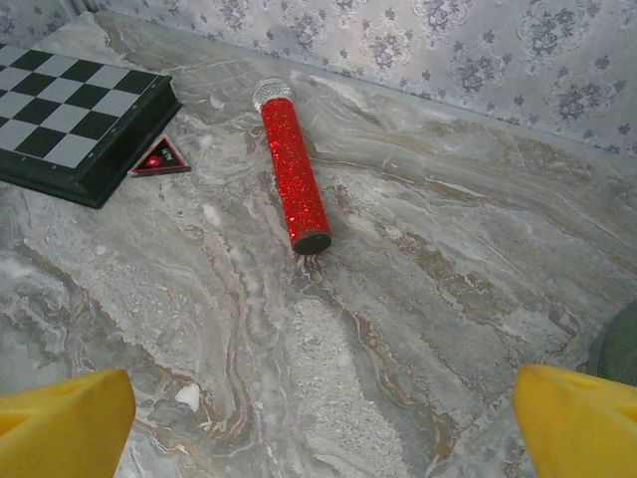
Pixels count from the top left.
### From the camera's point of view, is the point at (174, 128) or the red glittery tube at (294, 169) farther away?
The point at (174, 128)

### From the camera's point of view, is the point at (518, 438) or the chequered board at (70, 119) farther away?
The chequered board at (70, 119)

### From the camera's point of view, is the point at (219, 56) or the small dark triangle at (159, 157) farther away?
The point at (219, 56)

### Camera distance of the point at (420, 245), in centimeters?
Approximately 37.7 cm

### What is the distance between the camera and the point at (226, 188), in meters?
Approximately 0.423 m

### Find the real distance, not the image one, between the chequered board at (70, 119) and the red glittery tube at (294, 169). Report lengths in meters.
Approximately 0.265 m

